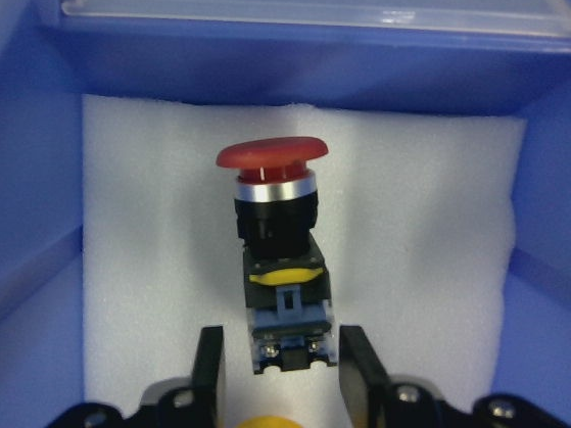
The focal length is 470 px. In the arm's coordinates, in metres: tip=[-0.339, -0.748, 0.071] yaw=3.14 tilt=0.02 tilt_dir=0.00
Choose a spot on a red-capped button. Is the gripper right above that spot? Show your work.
Red-capped button: at (275, 225)
Spot straight below the gripper: (281, 353)
Error right in the picture: about -0.001 m
Error up in the picture: about 0.044 m
Picture right, in the arm's axes = (cos(yaw), sin(yaw)) = (cos(3.14), sin(3.14)) = (-1.000, 0.002)
Picture up, in the arm's axes = (-sin(yaw), cos(yaw)) = (-0.002, -1.000)
Move = error right * picture right + error up * picture up = -0.001 * (-1.000, 0.002) + 0.044 * (-0.002, -1.000) = (0.001, -0.044) m
Goal = tip + move = (-0.339, -0.748) + (0.001, -0.044) = (-0.338, -0.792) m
Length of the move = sqrt(0.001^2 + (-0.044)^2) = 0.044 m
Lined up (within 0.02 m)? 0.044 >= 0.02, so no
